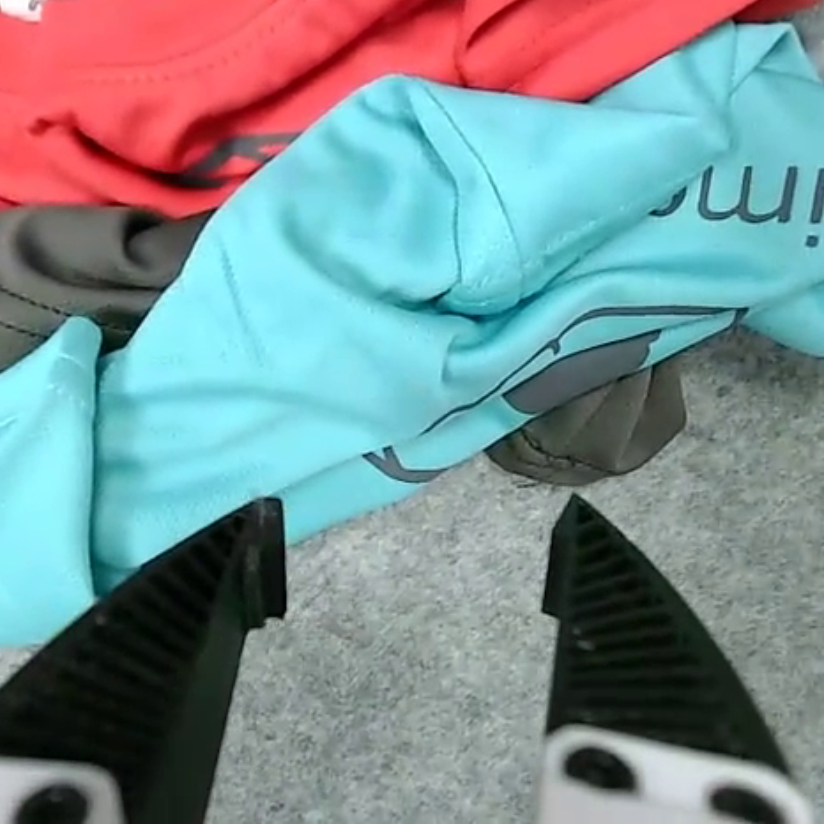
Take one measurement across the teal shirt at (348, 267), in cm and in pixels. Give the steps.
True size ≈ 9.1 cm
Opposite edges: (305, 134), (420, 485)
Apparent size = √((420 - 305)² + (485 - 134)²) = 369 px
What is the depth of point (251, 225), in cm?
16.1
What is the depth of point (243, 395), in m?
0.166
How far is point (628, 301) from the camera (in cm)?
18.7
